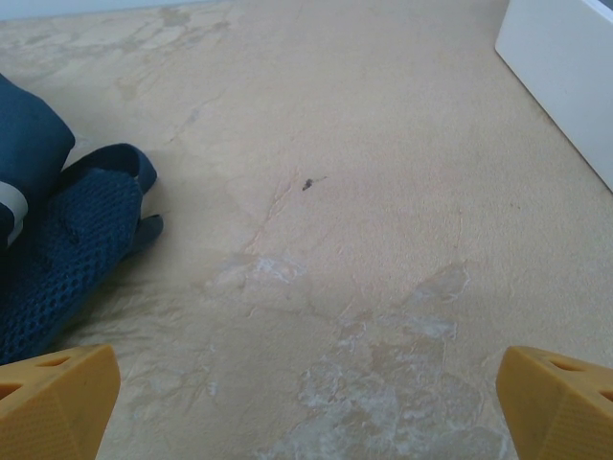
So how much further back is pixel (24, 46) than pixel (107, 227), then (cm)?
~18.0 cm.

Estimate how far from the lens pixel (366, 70) is. In cm, please.
~27.2 cm.

what depth is pixel (564, 377) at
In cm, please.
~7.4 cm.

